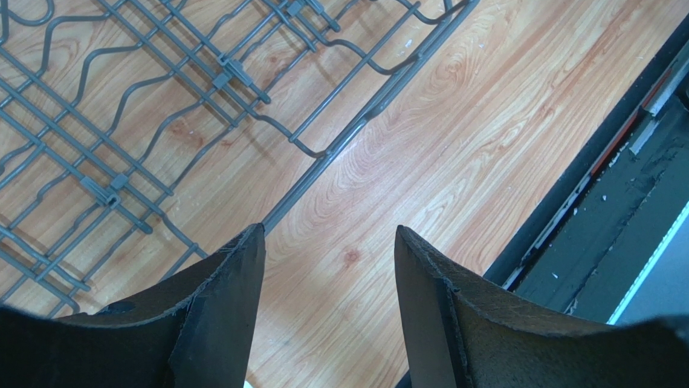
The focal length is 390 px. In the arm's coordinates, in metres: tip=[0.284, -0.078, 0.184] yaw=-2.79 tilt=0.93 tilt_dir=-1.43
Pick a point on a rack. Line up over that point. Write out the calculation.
Rack: pixel (298, 16)
Going straight down, the gripper lands at: (271, 217)
Gap right in the picture ≈ 0.018 m
Gap up in the picture ≈ 0.164 m
Picture right, in the arm's axes = (cos(yaw), sin(yaw)) = (cos(-2.79), sin(-2.79)) = (-0.939, -0.344)
Picture up, in the arm's axes = (-sin(yaw), cos(yaw)) = (0.344, -0.939)
Move = gap right × picture right + gap up × picture up = 0.018 × (-0.939, -0.344) + 0.164 × (0.344, -0.939) = (0.040, -0.160) m
New position = tip + move = (0.284, -0.078) + (0.040, -0.160) = (0.324, -0.238) m
Distance to move = √(0.040² + (-0.160)²) = 0.165 m
Lined up before the move (within 0.02 m)? 0.165 ≥ 0.02, so no
